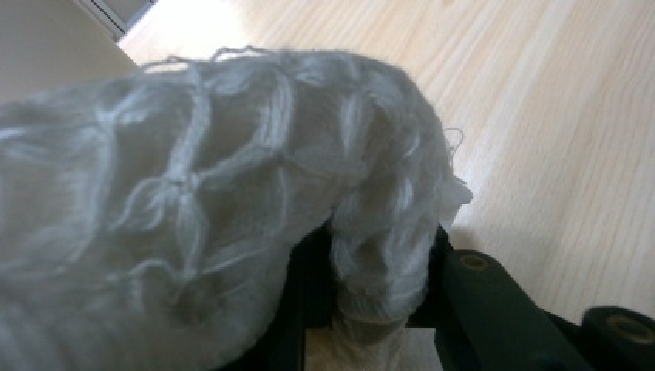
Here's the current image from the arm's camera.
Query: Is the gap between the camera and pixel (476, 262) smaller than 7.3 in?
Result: Yep.
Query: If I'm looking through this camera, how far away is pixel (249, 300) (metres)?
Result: 0.057 m.
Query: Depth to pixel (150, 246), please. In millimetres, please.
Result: 48 mm.
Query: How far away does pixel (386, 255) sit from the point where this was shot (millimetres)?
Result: 68 mm.
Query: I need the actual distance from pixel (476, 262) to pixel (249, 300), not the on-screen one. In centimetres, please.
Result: 5.0 cm.
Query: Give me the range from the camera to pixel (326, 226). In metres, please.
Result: 0.072 m.
